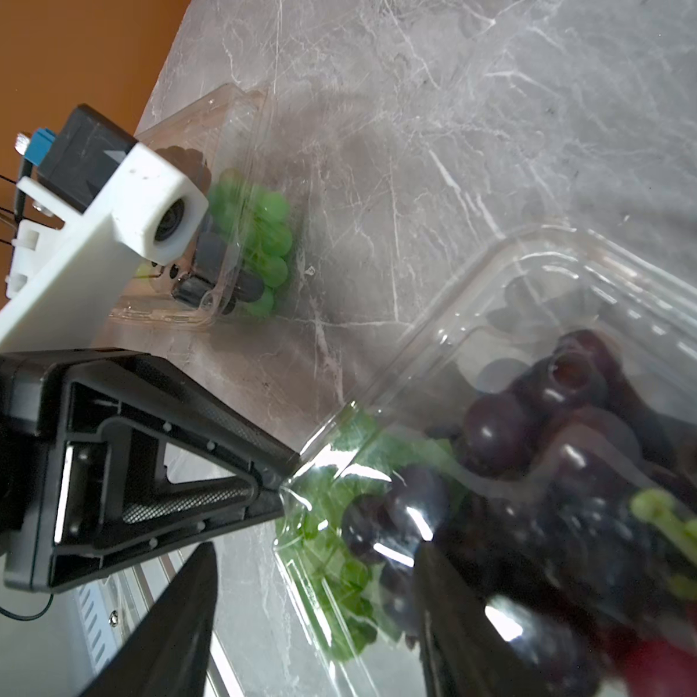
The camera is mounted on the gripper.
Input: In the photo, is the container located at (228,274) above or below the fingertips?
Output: above
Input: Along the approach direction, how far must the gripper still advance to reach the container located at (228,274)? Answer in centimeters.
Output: 13.5
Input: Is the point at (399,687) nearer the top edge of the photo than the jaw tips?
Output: no
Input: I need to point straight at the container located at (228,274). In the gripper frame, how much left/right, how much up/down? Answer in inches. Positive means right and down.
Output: -1.8, -1.0
